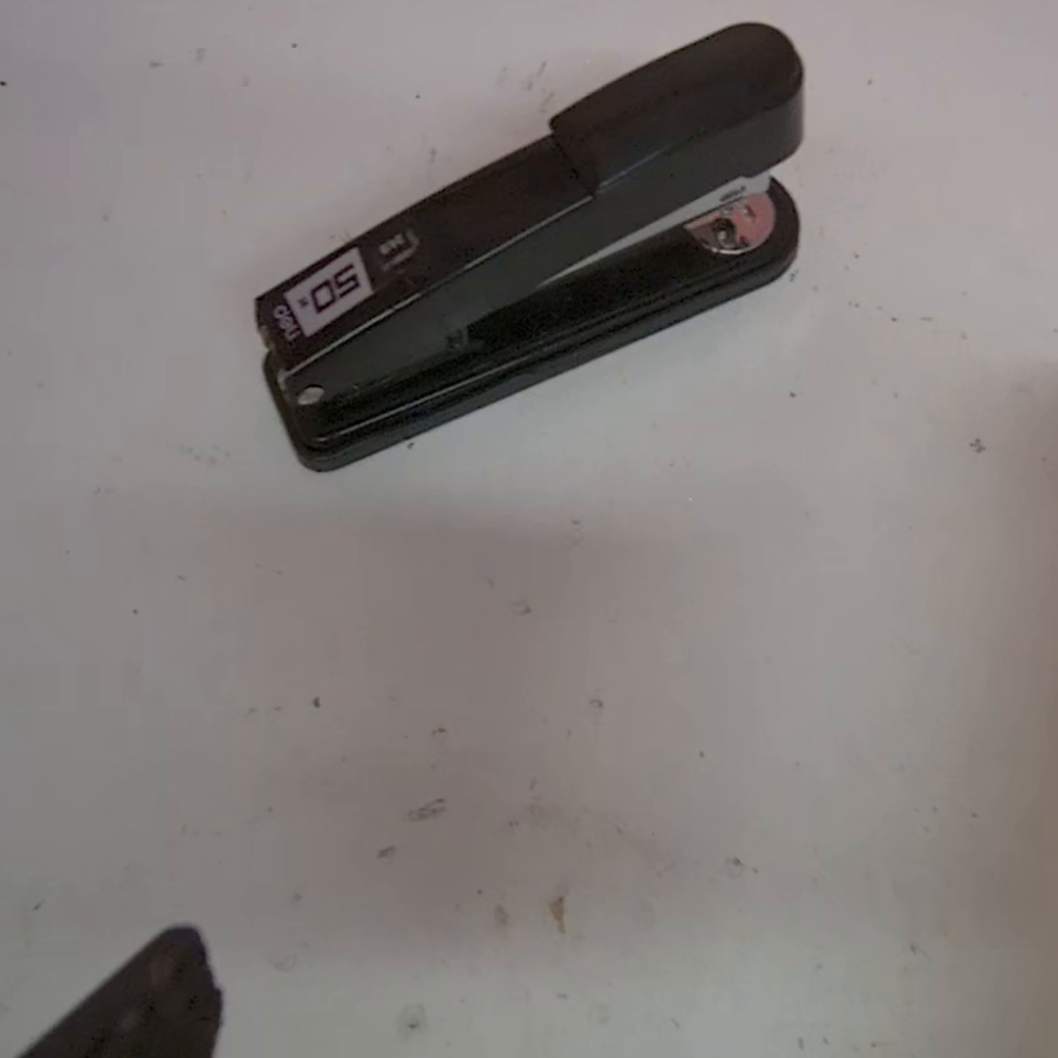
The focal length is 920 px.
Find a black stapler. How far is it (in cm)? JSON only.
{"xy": [626, 221], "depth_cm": 23.0}
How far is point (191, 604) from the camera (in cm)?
22.0
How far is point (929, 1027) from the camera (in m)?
0.197
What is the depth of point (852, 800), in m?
0.216
